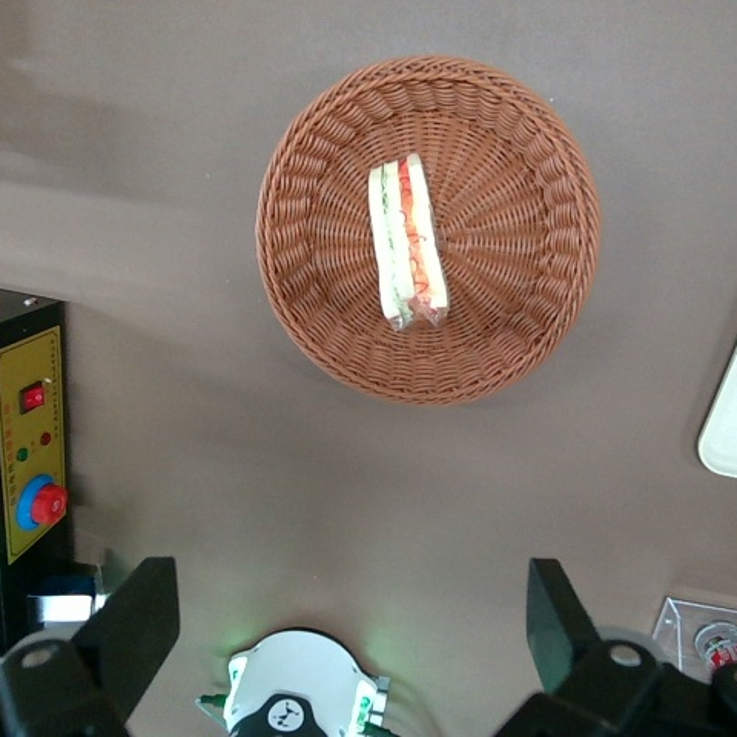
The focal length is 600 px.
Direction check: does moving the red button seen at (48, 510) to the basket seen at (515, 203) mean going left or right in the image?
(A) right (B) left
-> A
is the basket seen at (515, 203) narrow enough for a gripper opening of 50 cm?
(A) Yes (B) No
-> A
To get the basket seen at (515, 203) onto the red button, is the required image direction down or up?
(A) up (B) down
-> B
